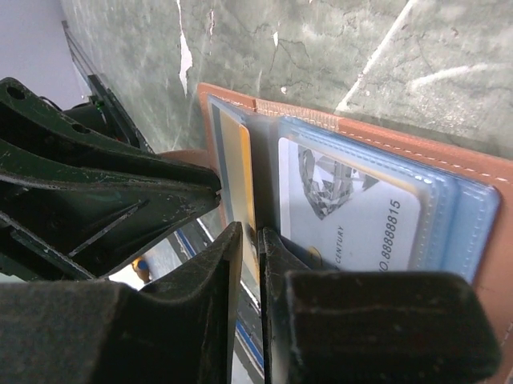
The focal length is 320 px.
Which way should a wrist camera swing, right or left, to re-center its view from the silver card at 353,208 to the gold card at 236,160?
Left

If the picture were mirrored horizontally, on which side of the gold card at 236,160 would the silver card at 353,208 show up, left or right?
Left

